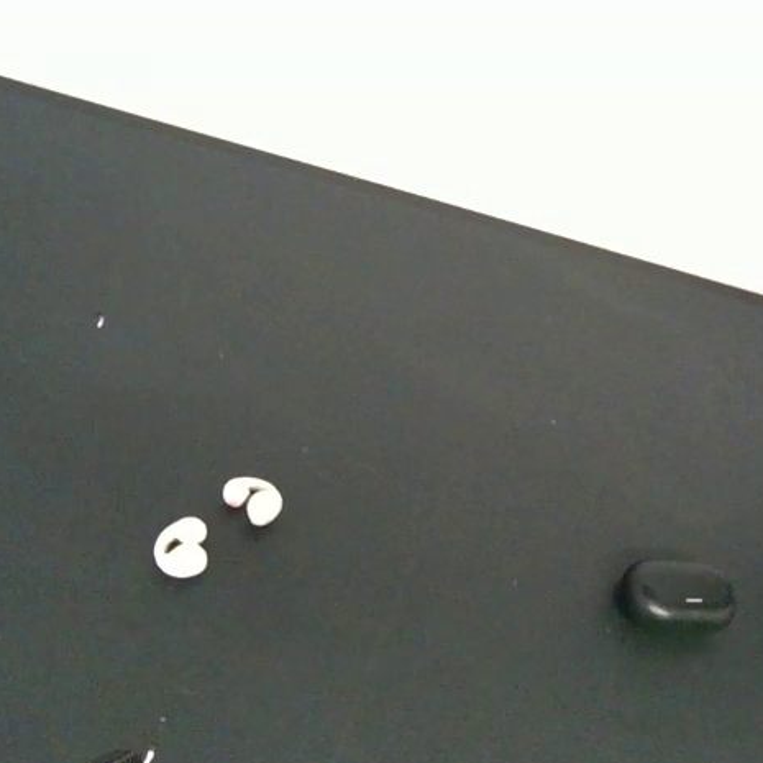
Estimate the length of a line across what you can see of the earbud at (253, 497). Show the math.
Actual span ≈ 2.8 cm
Edges: (230, 480), (276, 515)
Span in pixels = sqrt((276 - 230)^2 + (515 - 480)^2) = 58 px
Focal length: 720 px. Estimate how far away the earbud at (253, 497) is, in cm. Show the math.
Distance from the camera = focal length * actual span / span in pixels = 720 * 2.8 / 58 = 34.8 cm
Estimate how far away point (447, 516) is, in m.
0.382
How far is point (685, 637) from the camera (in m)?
0.381
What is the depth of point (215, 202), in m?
0.476
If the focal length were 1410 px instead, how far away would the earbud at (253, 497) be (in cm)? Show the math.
Distance from the camera = focal length * actual span / span in pixels = 1410 * 2.8 / 58 = 68.1 cm
